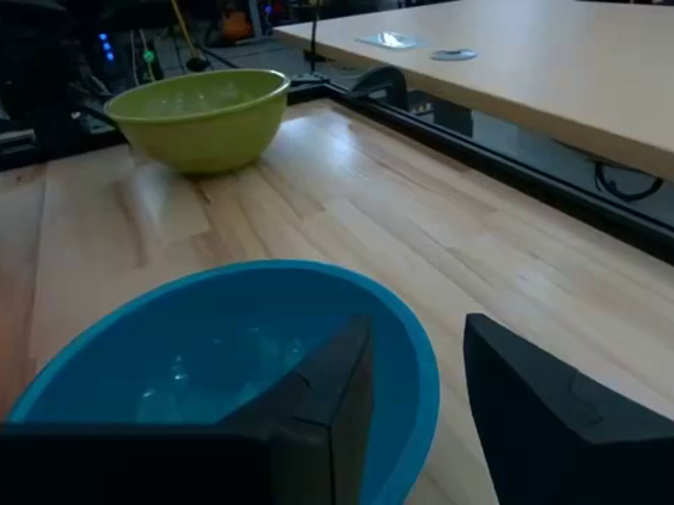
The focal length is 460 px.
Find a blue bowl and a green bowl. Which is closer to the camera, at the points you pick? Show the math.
Blue bowl: at (245, 314), depth ≈ 22.9 cm
Green bowl: at (200, 118), depth ≈ 42.2 cm
Comparison: 22.9 < 42.2
Answer: blue bowl
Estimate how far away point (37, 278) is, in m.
0.356
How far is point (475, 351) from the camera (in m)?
0.095
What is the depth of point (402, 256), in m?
0.342
